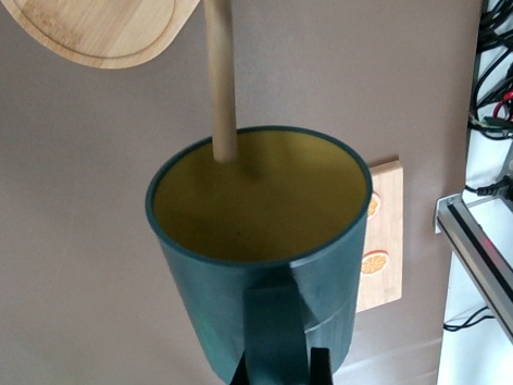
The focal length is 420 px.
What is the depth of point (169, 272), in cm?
58.8
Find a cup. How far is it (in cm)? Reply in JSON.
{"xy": [205, 301], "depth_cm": 13.9}
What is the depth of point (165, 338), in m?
0.703
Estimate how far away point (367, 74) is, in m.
0.449
